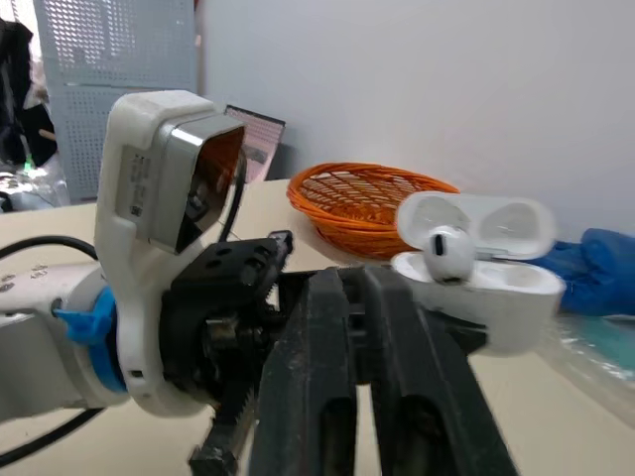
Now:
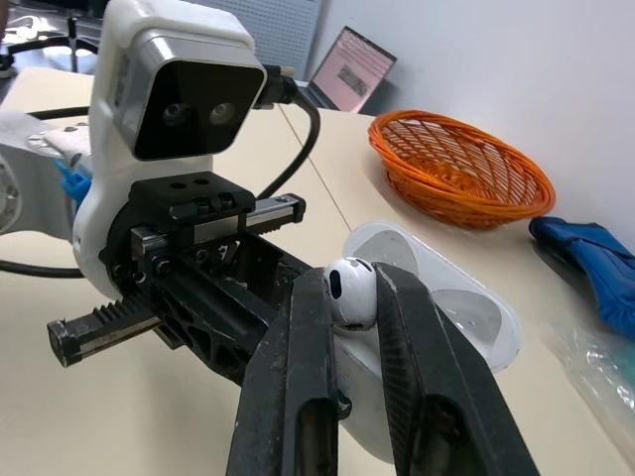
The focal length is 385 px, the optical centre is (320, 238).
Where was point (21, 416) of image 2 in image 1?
out of view
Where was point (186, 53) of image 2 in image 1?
moved
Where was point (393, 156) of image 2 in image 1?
[319, 212]
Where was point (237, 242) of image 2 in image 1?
moved
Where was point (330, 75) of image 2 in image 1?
hidden
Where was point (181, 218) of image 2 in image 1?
moved
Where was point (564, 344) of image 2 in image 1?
[539, 339]
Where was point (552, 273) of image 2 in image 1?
hidden
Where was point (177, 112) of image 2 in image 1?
moved
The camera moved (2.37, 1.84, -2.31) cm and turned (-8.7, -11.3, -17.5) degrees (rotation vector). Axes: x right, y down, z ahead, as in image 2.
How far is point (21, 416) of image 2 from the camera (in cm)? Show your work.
Same point in image 1: out of view, so can't triangulate
Depth by eye ≈ 23.4 cm
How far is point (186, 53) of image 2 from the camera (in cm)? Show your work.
Same point in image 1: it moved, so can't triangulate
Depth by eye ≈ 11.0 cm
